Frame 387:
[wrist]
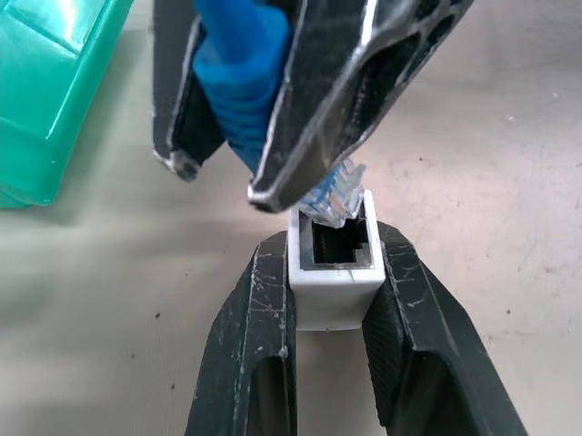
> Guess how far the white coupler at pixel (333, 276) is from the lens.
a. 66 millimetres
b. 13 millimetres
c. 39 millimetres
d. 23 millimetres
a. 66 millimetres
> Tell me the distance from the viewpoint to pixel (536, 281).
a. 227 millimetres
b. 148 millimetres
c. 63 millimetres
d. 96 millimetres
d. 96 millimetres
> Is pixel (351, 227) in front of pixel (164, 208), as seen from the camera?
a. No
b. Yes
b. Yes
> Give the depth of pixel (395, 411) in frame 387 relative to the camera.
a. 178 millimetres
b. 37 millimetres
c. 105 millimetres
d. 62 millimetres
d. 62 millimetres
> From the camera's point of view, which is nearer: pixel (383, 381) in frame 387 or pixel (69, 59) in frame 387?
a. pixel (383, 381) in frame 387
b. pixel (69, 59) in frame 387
a. pixel (383, 381) in frame 387
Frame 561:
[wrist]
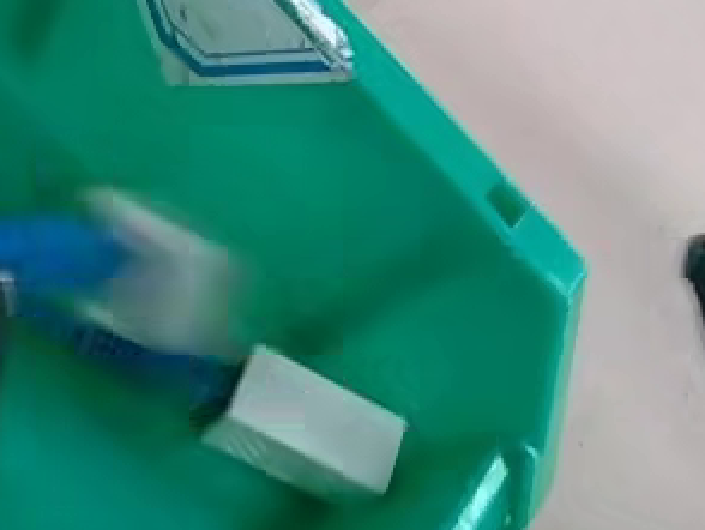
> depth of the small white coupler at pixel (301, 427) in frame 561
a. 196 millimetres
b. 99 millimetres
a. 196 millimetres
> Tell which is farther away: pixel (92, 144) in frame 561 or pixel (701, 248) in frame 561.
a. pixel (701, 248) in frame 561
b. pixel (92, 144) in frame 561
b. pixel (92, 144) in frame 561
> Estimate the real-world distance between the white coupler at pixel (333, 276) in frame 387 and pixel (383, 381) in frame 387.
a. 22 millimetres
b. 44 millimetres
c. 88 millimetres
a. 22 millimetres
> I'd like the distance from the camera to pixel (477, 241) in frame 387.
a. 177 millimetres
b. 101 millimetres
b. 101 millimetres
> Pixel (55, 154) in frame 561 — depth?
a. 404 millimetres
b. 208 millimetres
b. 208 millimetres
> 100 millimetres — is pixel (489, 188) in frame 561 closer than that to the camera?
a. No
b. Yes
a. No
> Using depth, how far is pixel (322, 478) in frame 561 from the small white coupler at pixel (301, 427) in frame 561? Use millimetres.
13 millimetres
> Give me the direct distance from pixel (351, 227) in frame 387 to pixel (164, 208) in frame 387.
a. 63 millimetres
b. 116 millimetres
a. 63 millimetres
